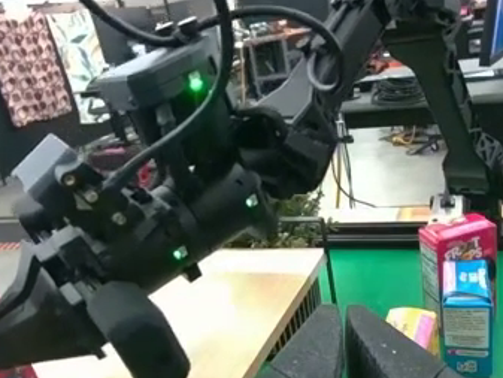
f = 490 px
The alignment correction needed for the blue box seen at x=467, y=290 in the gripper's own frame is 13.3 cm right and 12.5 cm down.
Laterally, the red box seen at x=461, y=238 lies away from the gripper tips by 16.3 cm right.
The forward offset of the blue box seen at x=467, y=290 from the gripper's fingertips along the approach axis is 27.6 cm.
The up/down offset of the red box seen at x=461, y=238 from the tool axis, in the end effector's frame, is 11.8 cm down.
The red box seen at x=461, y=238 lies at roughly 51.7 cm from the camera.
